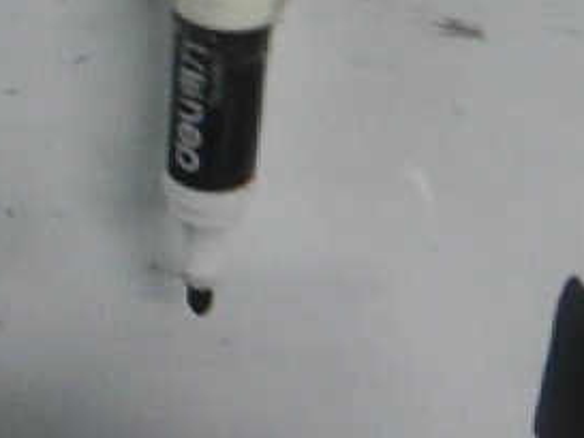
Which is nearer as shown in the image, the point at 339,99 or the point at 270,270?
the point at 339,99

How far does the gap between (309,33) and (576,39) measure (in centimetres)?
4.4

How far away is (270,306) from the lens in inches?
8.48

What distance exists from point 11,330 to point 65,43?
70mm

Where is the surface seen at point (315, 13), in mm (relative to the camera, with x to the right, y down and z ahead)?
(4, -34, 174)

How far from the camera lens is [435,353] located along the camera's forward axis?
8.73 inches

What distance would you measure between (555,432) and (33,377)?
5.58 inches

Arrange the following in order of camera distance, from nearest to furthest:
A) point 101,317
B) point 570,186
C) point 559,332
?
point 559,332, point 570,186, point 101,317

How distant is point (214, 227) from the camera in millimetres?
168

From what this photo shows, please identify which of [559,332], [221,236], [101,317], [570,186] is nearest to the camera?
[559,332]

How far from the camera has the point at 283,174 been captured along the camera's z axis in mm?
195

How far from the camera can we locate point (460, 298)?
0.697 feet

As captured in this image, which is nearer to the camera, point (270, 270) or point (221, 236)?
point (221, 236)

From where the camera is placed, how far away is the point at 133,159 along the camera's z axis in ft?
0.63

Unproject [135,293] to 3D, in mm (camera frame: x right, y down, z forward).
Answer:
(-32, 15, 214)

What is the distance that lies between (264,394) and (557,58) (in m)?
0.10

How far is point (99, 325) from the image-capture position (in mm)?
219

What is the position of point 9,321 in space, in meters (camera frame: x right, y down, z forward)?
(-0.059, 0.021, 0.217)

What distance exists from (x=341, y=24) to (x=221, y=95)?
3.3 centimetres

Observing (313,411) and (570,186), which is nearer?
(570,186)

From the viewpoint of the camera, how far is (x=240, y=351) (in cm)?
22.3

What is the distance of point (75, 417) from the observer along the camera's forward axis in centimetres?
23.6
